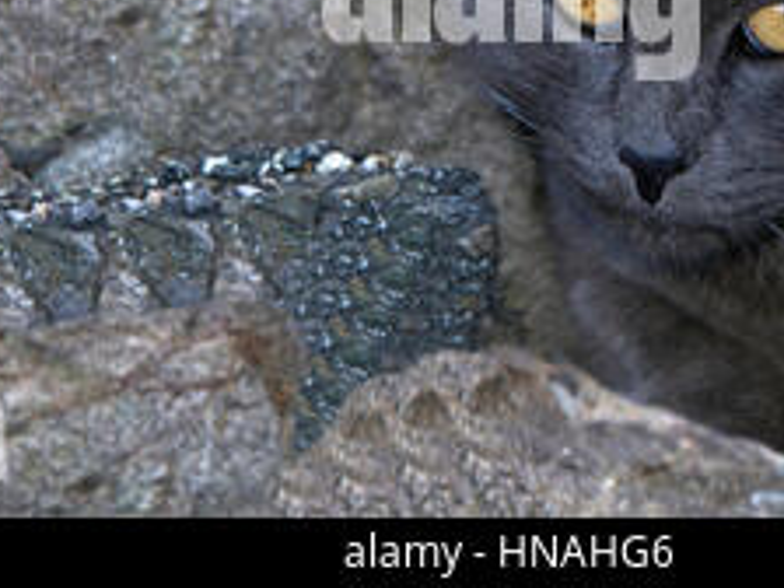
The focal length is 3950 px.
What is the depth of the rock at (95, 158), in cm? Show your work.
Opposite edges: (36, 177), (152, 143)
True size ≈ 2.7 cm
Apparent size = √((152 − 36)² + (177 − 143)²) = 121 px
Depth = focal length × true size / apparent size = 3950 × 2.7 / 121 = 88.1 cm
